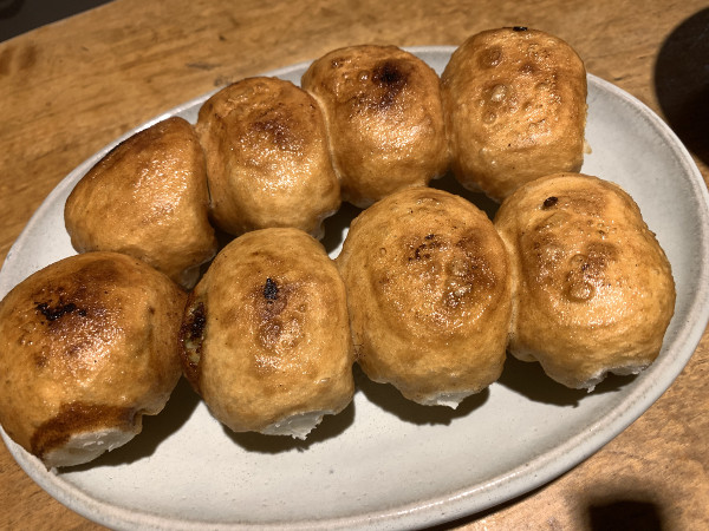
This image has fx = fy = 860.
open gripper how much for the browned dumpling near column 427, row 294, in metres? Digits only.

0.043

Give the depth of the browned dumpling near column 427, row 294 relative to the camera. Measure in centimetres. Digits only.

22.5

